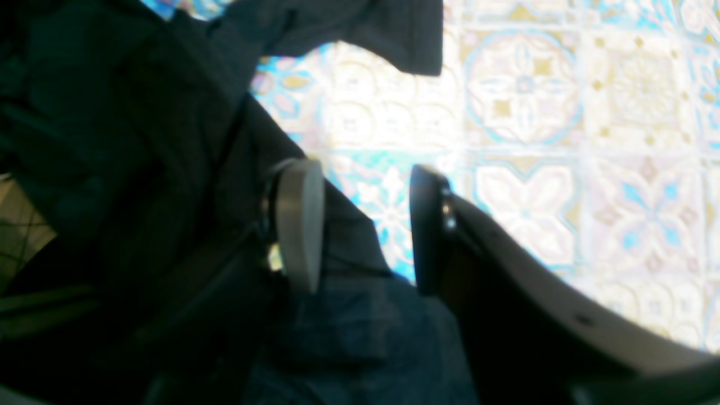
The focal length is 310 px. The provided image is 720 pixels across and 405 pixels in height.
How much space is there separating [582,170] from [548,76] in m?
0.070

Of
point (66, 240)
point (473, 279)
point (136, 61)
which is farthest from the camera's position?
point (136, 61)

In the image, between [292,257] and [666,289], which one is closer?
[292,257]

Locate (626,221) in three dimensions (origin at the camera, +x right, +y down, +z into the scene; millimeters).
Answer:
(182, 13, 208)

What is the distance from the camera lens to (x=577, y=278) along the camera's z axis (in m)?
0.202

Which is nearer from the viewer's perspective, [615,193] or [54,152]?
[54,152]

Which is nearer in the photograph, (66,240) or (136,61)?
(66,240)

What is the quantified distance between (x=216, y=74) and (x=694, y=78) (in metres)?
0.341

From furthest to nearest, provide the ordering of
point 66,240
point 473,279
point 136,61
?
point 136,61, point 66,240, point 473,279

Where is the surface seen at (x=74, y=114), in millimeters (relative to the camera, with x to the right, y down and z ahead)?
(-176, -55, 187)

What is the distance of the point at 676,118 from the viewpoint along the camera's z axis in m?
0.219

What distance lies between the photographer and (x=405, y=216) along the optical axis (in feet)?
0.667

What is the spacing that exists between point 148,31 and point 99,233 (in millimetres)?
133

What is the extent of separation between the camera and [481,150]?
0.686 ft

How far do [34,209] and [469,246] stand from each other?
0.749 ft

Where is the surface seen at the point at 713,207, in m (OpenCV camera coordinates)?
(0.249, 0.003, 0.212)

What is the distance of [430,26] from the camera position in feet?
0.705

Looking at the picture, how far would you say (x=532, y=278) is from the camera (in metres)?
0.062

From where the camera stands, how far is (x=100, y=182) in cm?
16.6

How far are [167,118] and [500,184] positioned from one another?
217 millimetres

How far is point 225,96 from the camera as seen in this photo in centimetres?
19.7

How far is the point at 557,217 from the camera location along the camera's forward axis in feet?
0.675

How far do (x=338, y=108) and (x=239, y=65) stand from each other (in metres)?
0.070
